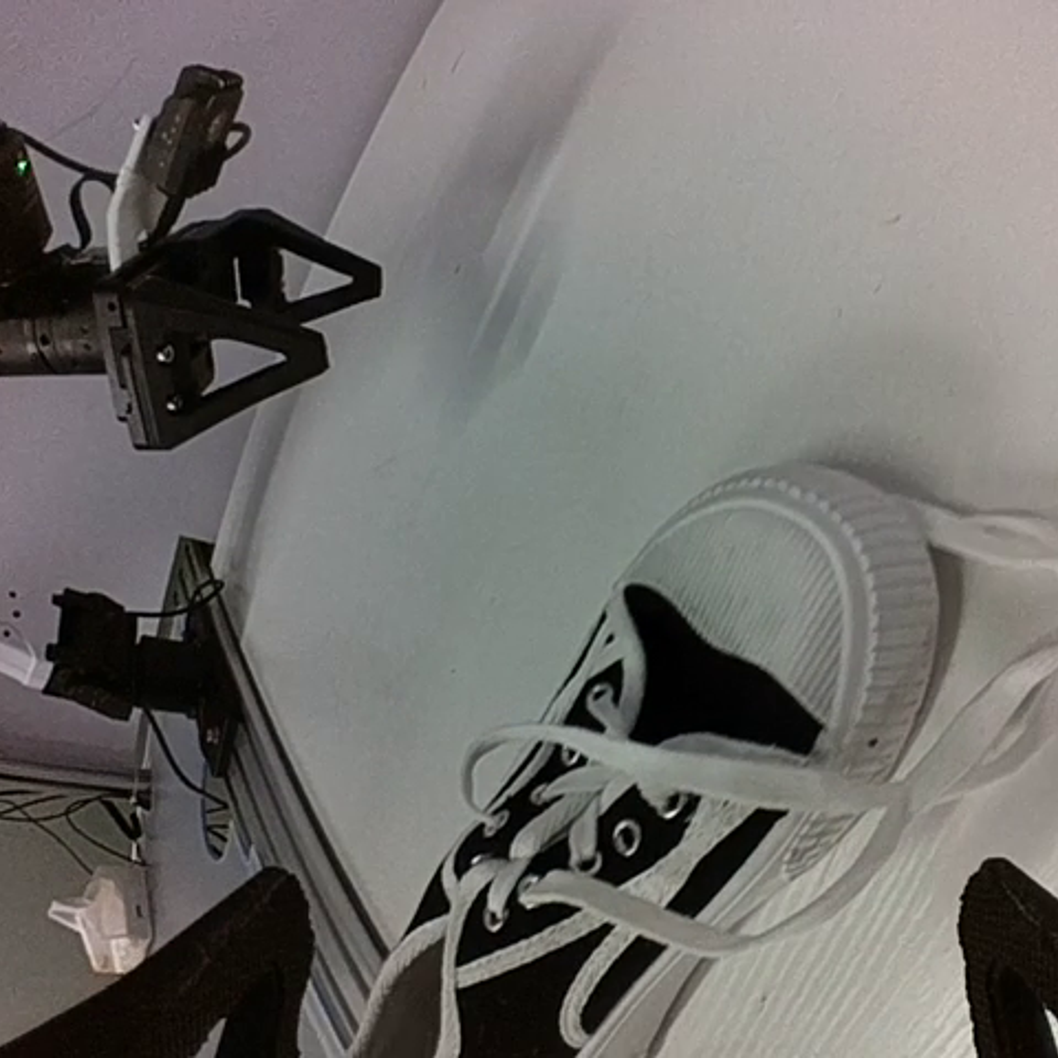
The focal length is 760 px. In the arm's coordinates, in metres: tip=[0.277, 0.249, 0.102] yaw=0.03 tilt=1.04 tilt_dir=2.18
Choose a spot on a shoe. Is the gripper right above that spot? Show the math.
Shoe: pixel (728, 726)
Where the gripper would land: (942, 840)
Error right in the image ≈ -0.034 m
Error up in the image ≈ 0.031 m
Image right, in the arm's axes = (cos(yaw), sin(yaw)) = (cos(0.03), sin(0.03)) = (1.000, 0.030)
Image up, in the arm's axes = (-sin(yaw), cos(yaw)) = (-0.030, 1.000)
Move = error right × image right + error up × image up = -0.034 × (1.000, 0.030) + 0.031 × (-0.030, 1.000) = (-0.035, 0.030) m
New position = tip + move = (0.277, 0.249) + (-0.035, 0.030) = (0.242, 0.279) m
Length of the move = √((-0.035)² + 0.030²) = 0.046 m
Lined up (within 0.02 m)? 0.046 ≥ 0.02, so no
